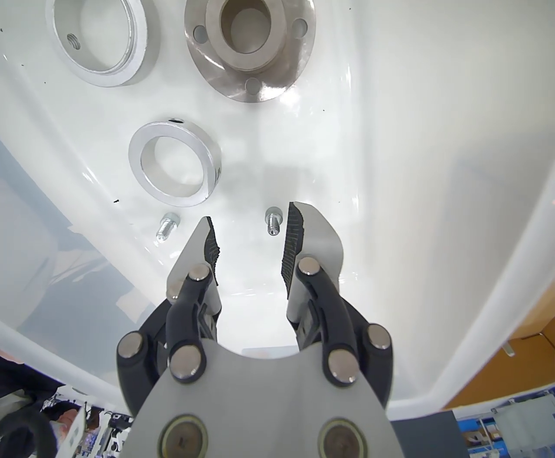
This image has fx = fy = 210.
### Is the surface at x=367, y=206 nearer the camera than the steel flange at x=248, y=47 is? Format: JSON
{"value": false}

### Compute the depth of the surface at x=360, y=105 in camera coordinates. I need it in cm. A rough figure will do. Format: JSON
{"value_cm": 11}

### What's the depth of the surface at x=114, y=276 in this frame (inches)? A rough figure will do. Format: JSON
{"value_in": 8}

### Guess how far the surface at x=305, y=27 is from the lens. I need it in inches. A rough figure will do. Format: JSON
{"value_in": 3}

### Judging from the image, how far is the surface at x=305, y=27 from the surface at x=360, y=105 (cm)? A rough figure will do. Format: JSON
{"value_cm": 5}

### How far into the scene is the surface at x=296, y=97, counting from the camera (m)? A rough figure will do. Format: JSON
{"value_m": 0.11}

